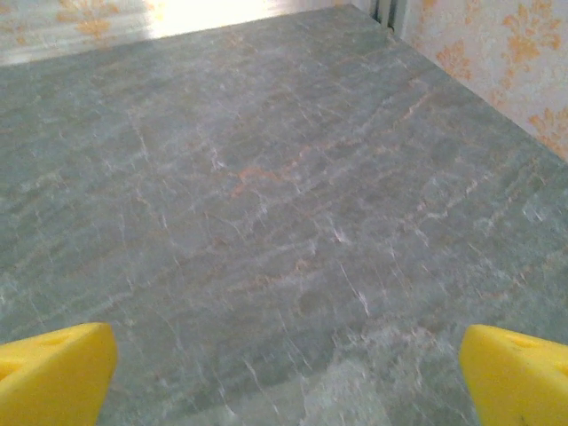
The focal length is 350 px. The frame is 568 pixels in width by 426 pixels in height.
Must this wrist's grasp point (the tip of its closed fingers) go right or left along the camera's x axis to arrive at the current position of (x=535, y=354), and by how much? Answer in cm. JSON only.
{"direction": "right", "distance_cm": 5.3}

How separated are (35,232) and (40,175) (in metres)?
0.06

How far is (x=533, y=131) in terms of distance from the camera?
311 millimetres

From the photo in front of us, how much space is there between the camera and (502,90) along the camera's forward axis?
33.0 cm

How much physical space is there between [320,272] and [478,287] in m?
0.08

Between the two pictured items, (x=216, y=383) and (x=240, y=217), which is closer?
(x=216, y=383)

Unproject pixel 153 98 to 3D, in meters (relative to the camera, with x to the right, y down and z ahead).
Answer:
(-0.119, -0.100, 0.308)

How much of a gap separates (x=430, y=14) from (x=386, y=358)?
1.296 ft

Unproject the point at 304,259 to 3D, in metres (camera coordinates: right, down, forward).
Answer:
(0.009, 0.027, 0.190)

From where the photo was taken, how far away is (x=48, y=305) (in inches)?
7.01

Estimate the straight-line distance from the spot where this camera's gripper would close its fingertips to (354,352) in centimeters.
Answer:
7.5

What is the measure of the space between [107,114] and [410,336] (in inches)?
11.25

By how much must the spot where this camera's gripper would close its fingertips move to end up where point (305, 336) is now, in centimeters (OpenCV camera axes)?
(0.8, 2.4, 6.8)

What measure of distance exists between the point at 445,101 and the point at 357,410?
0.804 ft

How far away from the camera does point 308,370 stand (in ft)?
0.50

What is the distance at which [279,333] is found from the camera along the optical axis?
163 mm

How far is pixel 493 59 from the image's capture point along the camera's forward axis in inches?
12.98

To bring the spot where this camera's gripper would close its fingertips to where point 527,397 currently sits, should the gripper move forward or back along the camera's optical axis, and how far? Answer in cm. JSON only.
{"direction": "back", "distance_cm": 2.3}

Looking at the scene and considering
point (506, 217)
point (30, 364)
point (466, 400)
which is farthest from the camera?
point (506, 217)

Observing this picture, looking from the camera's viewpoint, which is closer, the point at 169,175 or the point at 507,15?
the point at 169,175

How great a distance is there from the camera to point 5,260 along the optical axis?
19.8 cm

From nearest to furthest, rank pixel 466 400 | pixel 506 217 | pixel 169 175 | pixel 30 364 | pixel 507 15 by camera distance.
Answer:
pixel 30 364 → pixel 466 400 → pixel 506 217 → pixel 169 175 → pixel 507 15

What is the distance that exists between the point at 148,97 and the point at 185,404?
0.851ft

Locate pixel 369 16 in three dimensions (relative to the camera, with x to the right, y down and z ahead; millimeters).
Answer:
(97, -230, 408)

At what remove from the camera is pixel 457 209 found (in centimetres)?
20.8

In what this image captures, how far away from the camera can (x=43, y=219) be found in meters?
0.22

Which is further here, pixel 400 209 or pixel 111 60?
pixel 111 60
